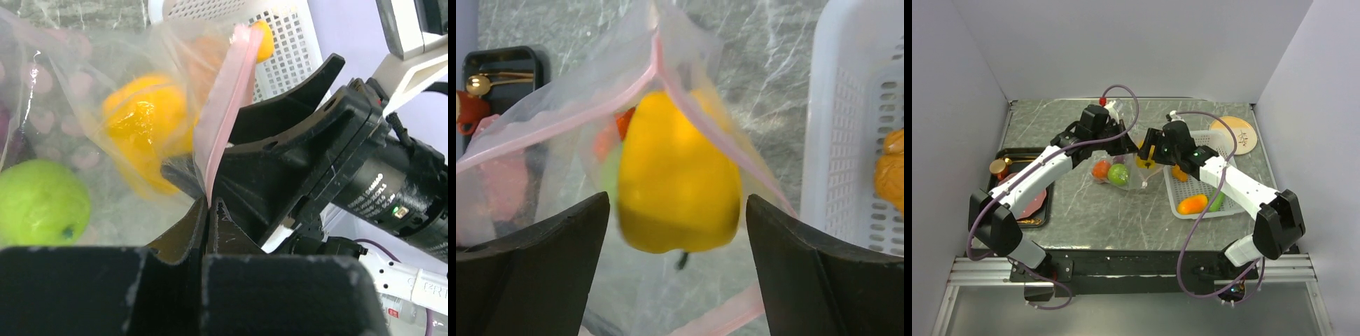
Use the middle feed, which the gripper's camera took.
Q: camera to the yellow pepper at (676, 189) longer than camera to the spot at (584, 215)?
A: yes
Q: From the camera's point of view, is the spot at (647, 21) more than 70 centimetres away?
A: no
